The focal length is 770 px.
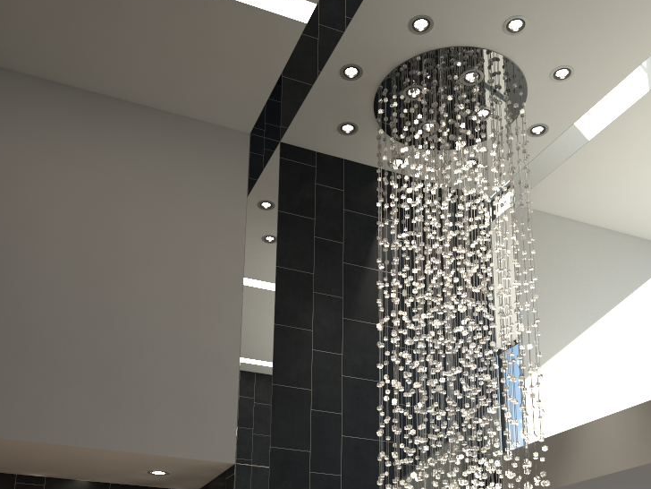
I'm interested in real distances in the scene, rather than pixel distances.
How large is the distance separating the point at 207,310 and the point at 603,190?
4357 mm

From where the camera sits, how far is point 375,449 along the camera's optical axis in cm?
666

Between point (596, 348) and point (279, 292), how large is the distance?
3564mm

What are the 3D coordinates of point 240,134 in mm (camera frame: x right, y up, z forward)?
(-792, 969, 7573)

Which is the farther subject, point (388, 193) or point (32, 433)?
point (388, 193)

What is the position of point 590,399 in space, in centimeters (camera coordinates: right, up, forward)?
(274, -157, 789)

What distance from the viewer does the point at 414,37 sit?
260 inches

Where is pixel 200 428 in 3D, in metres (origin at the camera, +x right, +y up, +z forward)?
(-1.02, -1.46, 6.12)

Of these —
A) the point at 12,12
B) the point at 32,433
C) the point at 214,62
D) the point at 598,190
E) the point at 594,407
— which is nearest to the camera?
the point at 32,433

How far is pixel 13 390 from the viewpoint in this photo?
5.68 m

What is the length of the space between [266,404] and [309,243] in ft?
5.40

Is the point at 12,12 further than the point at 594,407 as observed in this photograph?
No

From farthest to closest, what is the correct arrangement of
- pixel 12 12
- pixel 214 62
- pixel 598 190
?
pixel 598 190 > pixel 214 62 > pixel 12 12

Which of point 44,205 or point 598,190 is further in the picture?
point 598,190

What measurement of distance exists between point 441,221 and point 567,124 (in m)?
1.44

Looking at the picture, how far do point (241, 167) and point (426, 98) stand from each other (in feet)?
5.68

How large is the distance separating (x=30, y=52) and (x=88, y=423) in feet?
10.00

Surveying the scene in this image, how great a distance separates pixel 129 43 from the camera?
6.66 metres

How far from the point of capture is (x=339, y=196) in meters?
7.72

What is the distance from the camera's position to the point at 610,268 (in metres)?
8.80

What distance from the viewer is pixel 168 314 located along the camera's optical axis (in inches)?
255

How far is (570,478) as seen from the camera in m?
6.64

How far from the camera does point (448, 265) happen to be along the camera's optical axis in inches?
256
